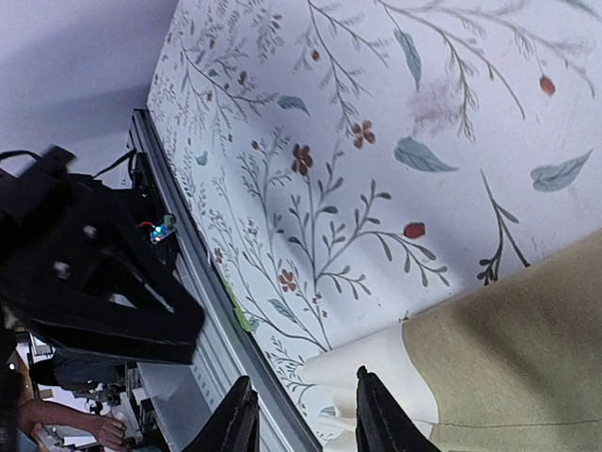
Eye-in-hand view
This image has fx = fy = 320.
[request] Estimate the real-world distance between the point at (530, 17) and the point at (538, 307). Use cm.
[reply] approximately 11.1 centimeters
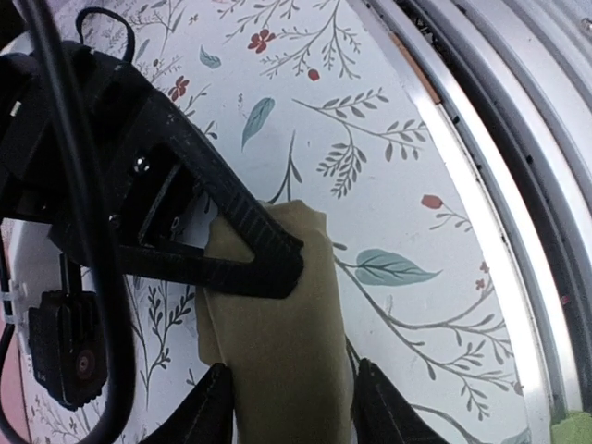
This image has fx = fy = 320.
[request] Estimate the real-world distance between the point at (557, 117) and the point at (273, 50). Use cm.
[reply] approximately 15.4 centimeters
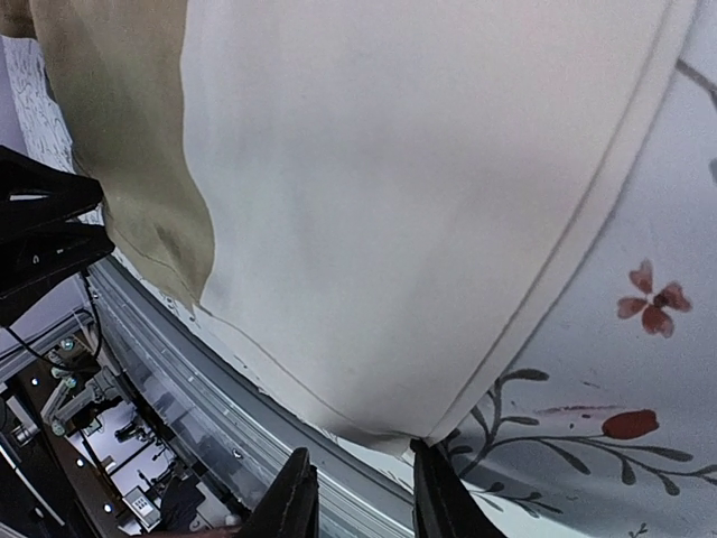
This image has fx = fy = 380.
[request] Estimate the real-world distance between the point at (280, 353) and the point at (71, 374). Use cm.
[reply] approximately 135.7 centimeters
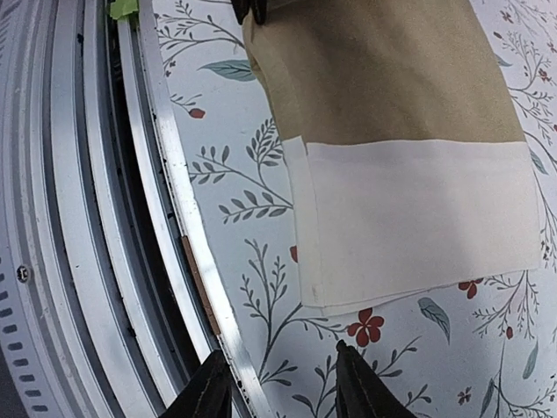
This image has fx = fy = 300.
[request] Estimate the real-world distance between the point at (183, 83) and the point at (161, 15). Use cm.
[reply] approximately 6.4 centimeters
